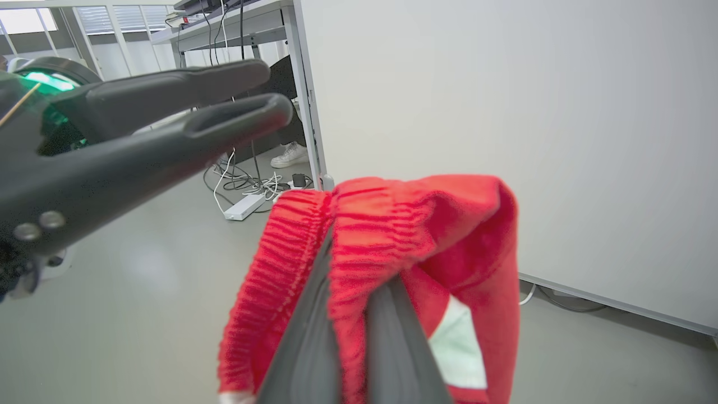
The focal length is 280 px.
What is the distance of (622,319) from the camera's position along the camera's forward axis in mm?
603

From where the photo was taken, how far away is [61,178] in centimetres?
6.8

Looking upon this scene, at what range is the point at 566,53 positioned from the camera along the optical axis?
1.436ft

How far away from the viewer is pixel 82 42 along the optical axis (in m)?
2.05

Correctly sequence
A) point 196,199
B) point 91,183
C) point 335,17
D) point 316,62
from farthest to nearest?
point 196,199 → point 316,62 → point 335,17 → point 91,183

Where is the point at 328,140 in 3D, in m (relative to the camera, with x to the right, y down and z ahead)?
(-0.084, -0.186, 0.839)

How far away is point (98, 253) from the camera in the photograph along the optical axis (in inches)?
44.01

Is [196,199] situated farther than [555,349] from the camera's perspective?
Yes

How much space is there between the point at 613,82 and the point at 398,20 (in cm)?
40.5

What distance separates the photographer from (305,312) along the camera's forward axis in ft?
0.20

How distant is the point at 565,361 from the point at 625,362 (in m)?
0.12

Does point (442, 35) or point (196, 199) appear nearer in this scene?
point (442, 35)

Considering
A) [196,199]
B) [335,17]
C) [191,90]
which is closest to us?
[191,90]

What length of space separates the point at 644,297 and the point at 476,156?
1.460 feet

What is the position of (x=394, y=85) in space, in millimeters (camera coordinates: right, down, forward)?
(90, -272, 637)

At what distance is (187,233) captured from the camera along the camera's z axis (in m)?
1.15

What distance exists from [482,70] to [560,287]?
0.52 metres

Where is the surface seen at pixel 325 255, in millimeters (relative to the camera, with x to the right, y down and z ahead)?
(-8, 14, 74)

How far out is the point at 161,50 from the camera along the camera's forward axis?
92.84 inches

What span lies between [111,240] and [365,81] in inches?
51.51

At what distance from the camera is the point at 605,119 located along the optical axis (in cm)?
44.6

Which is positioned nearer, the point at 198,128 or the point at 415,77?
the point at 198,128

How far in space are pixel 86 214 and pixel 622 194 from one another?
69.1cm
